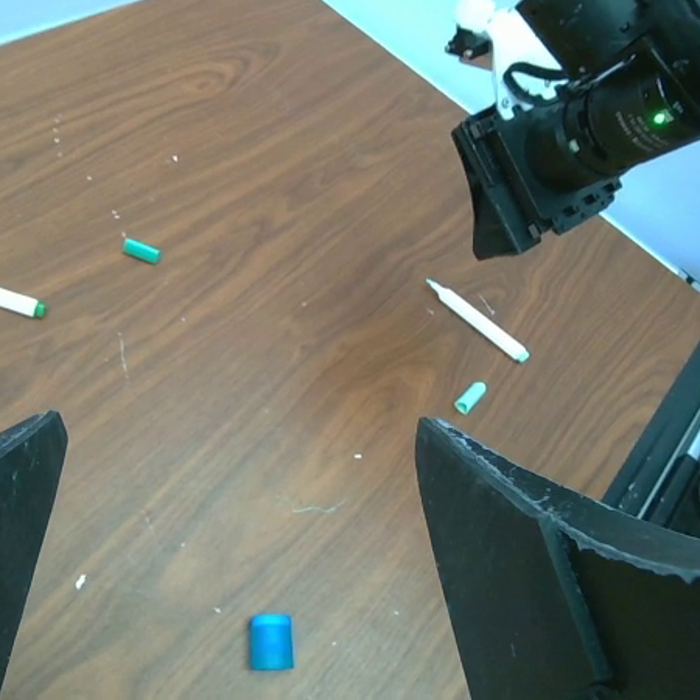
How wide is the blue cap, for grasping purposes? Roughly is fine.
My estimate is 0.03 m.
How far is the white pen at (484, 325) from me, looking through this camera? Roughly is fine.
Maybe 0.55 m.
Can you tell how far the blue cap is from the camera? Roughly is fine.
I'd say 0.37 m.
